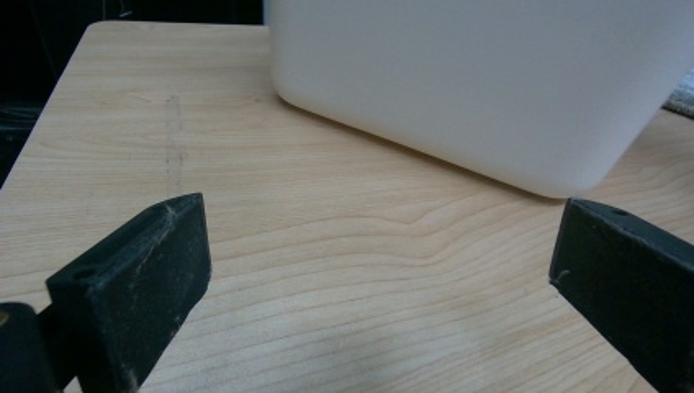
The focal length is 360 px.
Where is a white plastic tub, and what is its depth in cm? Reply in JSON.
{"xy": [519, 85], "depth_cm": 19.1}
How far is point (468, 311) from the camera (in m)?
0.158
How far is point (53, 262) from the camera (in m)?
0.151
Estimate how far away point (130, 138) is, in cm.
22.7
